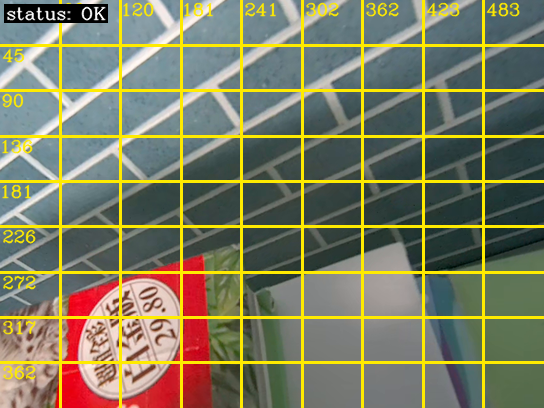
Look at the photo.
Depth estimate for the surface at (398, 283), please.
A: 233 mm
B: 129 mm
B
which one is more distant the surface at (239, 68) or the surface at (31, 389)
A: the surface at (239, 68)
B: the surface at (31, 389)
A
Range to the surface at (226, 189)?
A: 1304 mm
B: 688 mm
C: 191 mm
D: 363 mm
D
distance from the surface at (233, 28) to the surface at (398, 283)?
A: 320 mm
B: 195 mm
B
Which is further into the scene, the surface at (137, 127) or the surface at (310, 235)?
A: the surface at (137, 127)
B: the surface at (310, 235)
B
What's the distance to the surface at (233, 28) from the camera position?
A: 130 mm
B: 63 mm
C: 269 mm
C
